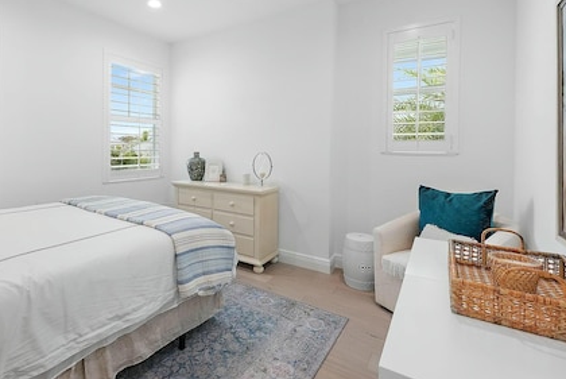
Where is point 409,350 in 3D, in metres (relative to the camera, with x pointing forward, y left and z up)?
(0.87, -0.28, -0.37)

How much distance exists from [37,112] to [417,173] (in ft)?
11.5

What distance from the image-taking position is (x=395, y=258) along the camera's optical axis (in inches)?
98.1

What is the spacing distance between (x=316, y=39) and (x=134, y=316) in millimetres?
2831

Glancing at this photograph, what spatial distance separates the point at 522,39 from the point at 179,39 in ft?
11.3

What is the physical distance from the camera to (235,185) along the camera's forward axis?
3.51 m

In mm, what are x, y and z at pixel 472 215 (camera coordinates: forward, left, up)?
(2464, -1237, -148)

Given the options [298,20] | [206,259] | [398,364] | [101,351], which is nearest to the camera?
[398,364]

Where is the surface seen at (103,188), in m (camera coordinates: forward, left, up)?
(3.32, 2.00, 0.01)

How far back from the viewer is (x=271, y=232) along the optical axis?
3.38 meters

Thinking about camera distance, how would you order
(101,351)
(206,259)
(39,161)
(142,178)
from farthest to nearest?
1. (142,178)
2. (39,161)
3. (206,259)
4. (101,351)

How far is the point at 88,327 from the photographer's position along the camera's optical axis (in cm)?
134

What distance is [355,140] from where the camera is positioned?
3.28 meters

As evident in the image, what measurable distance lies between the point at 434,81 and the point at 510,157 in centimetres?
81

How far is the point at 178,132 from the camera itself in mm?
4103

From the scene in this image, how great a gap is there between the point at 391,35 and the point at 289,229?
6.91ft

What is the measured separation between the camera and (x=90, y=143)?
313cm

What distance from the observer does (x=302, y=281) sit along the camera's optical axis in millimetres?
3101

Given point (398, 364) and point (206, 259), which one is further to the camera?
point (206, 259)

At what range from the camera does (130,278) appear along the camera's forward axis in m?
1.49

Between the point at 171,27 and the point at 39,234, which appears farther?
the point at 171,27

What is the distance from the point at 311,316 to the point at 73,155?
2.66m

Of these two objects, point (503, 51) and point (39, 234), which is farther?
point (503, 51)
